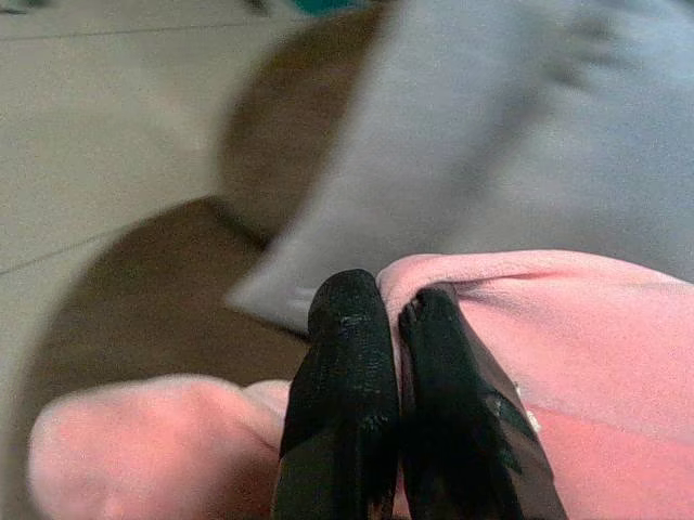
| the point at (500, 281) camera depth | 9.6 centimetres |
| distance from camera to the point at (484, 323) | 9.5 centimetres |
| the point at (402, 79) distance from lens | 33.2 centimetres |
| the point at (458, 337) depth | 6.9 centimetres |
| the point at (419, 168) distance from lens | 33.7 centimetres |
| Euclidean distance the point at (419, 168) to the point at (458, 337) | 28.3 centimetres |
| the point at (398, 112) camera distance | 33.8 centimetres |
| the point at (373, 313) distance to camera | 7.5 centimetres |
